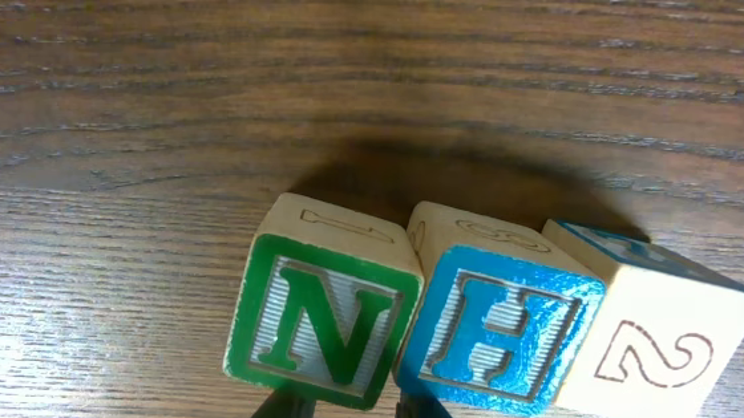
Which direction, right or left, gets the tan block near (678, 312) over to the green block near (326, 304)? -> Left
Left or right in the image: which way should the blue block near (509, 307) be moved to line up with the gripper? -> Left
